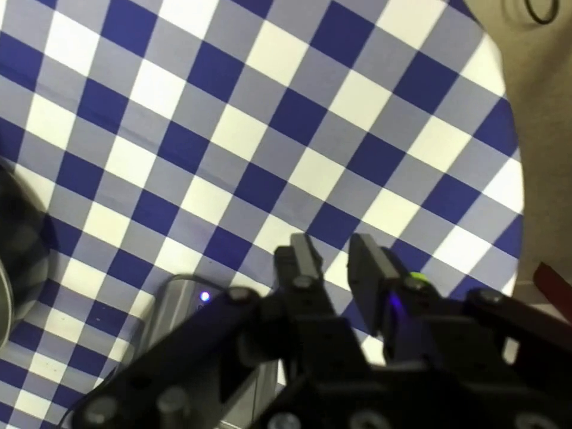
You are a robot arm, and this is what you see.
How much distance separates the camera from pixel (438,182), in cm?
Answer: 44.2 cm
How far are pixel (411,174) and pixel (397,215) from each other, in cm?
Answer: 4.5 cm
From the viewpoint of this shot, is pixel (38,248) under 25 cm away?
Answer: no
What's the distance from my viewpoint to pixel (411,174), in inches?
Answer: 17.3 in
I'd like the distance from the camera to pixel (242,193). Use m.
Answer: 0.451 m
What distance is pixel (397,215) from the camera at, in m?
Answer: 0.457 m
